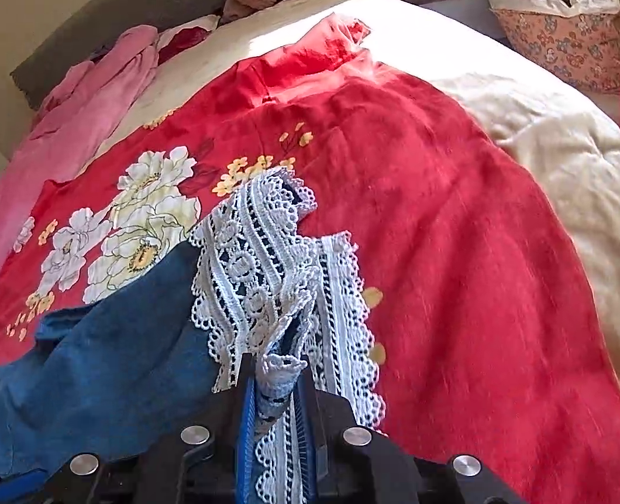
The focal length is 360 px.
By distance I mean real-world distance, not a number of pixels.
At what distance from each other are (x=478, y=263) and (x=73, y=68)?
64.89 inches

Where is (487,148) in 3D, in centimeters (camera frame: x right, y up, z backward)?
(13.8, 8.1, -24.6)

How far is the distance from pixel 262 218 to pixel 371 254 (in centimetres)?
8.1

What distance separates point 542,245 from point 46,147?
1050mm

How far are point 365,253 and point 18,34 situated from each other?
285.7 cm

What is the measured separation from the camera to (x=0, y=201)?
0.601 m

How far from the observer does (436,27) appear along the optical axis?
1.587ft

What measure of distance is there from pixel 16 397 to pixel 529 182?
469 mm

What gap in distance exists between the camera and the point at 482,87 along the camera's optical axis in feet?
1.015

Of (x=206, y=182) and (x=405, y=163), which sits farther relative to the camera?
(x=206, y=182)

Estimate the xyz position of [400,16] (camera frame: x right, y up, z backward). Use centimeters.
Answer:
(18.6, 45.6, -57.3)

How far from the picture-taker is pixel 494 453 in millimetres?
123

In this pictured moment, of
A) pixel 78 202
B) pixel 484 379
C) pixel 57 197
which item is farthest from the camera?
pixel 57 197

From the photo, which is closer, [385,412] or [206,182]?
[385,412]

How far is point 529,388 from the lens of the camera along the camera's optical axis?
13.7 cm

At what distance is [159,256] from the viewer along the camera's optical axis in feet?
1.065

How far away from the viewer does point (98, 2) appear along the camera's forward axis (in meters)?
1.473

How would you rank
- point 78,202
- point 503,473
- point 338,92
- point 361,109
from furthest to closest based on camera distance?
1. point 78,202
2. point 338,92
3. point 361,109
4. point 503,473

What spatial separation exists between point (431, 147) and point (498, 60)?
0.230 metres

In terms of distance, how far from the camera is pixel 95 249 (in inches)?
14.93

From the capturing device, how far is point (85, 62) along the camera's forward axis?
1204 mm

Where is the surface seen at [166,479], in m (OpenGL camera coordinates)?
(-0.027, -0.044, -0.056)
